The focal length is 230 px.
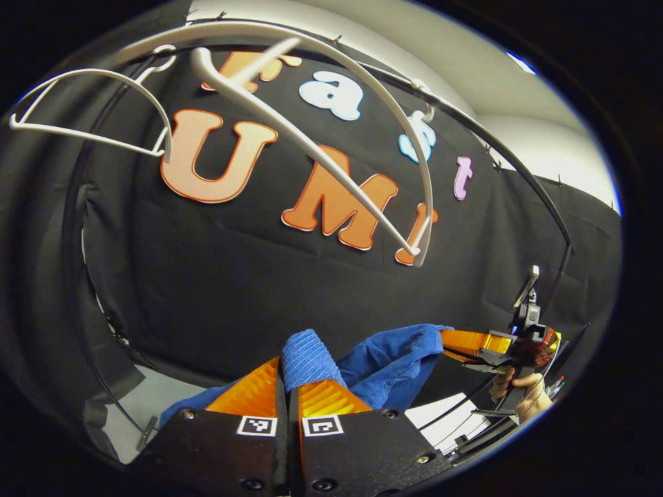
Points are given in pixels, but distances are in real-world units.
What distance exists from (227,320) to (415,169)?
0.943 meters

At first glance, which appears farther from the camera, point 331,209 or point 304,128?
point 331,209

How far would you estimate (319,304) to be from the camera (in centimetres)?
78.6

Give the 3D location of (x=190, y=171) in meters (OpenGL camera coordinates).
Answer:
(-0.362, 0.238, -0.462)

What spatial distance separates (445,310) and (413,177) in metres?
0.657

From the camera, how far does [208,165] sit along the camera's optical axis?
479mm

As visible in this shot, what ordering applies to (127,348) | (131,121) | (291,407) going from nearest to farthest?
(291,407) → (131,121) → (127,348)

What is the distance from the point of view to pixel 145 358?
59.0 centimetres

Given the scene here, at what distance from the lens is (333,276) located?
30.14 inches

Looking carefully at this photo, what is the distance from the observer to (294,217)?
0.629 m

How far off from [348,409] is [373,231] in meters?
0.716

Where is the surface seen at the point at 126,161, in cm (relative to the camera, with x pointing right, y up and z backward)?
(-57.6, 30.2, -38.3)

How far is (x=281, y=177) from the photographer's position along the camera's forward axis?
57.7 cm

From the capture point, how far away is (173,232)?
514 millimetres

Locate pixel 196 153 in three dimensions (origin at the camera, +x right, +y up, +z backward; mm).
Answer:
(-343, 293, -453)

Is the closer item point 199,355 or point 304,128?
point 304,128

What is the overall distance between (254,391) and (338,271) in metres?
0.684

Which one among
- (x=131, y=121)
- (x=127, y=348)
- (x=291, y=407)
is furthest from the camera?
(x=127, y=348)

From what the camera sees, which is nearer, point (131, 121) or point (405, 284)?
point (131, 121)

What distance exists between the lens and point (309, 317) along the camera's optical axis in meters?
0.795

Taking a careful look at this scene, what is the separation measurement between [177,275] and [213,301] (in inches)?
6.18

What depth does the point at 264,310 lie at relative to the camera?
711 mm

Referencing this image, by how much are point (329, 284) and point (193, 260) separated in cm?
46.4
